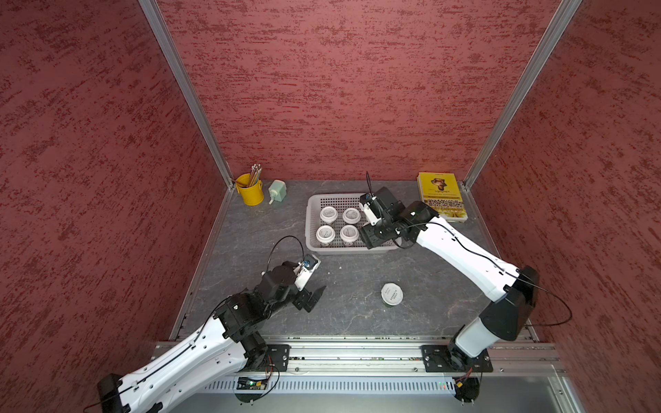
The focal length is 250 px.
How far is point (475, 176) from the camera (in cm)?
121.6
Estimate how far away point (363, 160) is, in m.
1.175
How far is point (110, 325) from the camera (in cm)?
61.8
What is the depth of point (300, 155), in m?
1.148
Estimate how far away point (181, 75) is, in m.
0.851
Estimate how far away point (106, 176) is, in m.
0.602
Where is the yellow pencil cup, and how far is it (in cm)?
(252, 194), 110.1 cm
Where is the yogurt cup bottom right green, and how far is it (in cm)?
(391, 293), 82.3 cm
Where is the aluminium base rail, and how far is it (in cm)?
(334, 356), 76.8 cm
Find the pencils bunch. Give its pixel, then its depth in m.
(255, 171), 1.042 m
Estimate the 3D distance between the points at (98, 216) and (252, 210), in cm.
55.9
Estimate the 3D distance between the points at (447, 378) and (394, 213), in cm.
53.7
